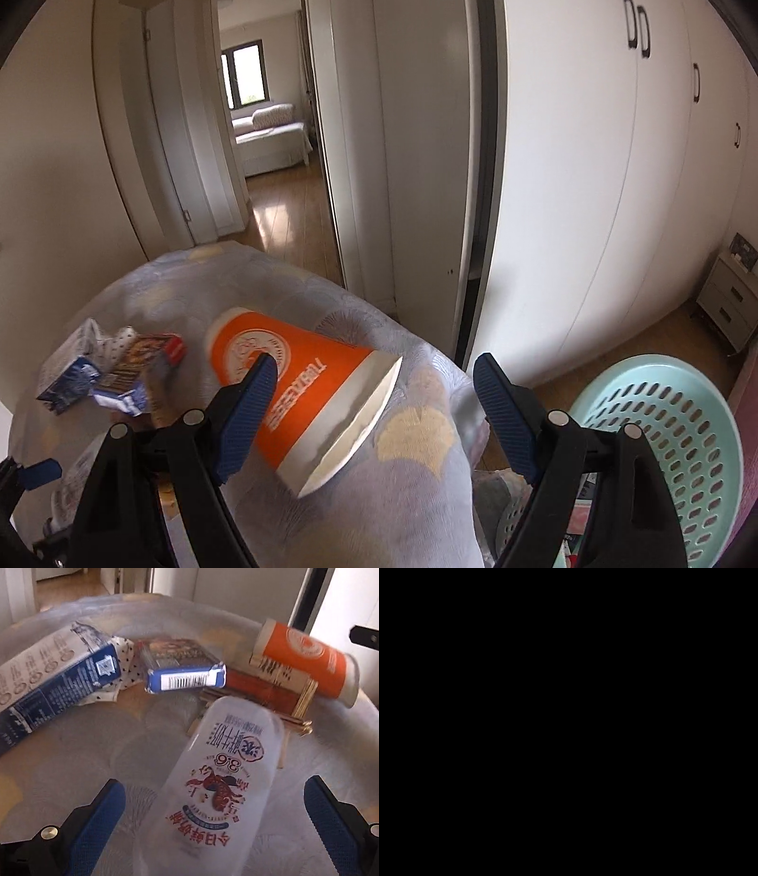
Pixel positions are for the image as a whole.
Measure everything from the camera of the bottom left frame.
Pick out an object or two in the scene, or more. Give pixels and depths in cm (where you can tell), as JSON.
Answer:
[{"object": "small blue box", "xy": [183, 670], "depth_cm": 16.8}, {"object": "orange cup", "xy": [308, 660], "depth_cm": 21.2}, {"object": "blue-and-white carton", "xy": [42, 689], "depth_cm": 15.0}, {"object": "cloth-covered round table", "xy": [14, 790], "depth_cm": 13.8}, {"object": "clear plastic bottle", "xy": [212, 811]}]

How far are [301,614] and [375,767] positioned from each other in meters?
0.440

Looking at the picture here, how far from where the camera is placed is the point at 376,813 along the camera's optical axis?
0.493ft

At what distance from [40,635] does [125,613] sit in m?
0.117

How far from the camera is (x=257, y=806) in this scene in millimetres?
108

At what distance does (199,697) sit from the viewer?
0.702 ft

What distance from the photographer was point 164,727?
19.0 cm

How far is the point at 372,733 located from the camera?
0.210 m

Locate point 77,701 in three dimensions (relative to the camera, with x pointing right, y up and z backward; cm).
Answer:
(-8.6, 1.5, -17.4)

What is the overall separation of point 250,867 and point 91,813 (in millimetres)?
99

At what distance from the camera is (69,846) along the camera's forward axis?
0.067 m

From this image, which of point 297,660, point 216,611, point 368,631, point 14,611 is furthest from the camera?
point 14,611

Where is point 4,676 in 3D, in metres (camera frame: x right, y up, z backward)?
(-0.147, 0.033, -0.152)

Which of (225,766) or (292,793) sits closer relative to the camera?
(225,766)

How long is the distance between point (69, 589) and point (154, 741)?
3.049 meters

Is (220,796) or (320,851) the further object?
(320,851)

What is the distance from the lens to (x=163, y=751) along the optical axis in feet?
0.575

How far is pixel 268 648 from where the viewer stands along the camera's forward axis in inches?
8.66
